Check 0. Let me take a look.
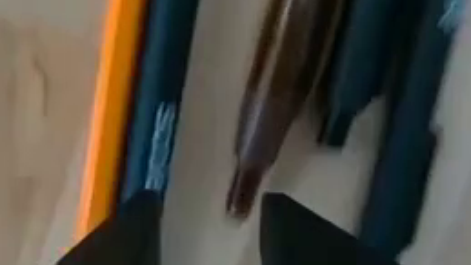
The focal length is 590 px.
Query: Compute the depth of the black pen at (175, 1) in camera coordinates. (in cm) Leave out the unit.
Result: 12.1
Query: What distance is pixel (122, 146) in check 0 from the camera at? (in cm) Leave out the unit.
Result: 12.7
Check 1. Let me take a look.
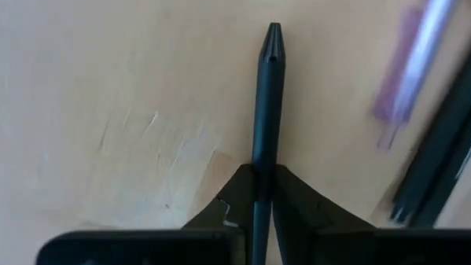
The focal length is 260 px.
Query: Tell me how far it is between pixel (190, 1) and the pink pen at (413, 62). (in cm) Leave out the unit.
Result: 8.8
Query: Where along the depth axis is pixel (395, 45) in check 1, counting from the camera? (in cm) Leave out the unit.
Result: 9.7
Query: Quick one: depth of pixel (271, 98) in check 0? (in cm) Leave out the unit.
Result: 13.4
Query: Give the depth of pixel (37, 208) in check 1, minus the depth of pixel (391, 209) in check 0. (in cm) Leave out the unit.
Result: -4.3
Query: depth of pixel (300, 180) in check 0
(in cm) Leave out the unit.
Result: 14.2
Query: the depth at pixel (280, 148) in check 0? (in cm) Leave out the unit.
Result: 13.9
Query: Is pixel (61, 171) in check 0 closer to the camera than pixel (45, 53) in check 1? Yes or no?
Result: No.
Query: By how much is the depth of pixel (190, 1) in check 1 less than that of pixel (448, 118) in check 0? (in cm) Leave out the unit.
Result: 6.5
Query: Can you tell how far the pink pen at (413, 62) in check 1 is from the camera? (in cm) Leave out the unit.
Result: 9.9
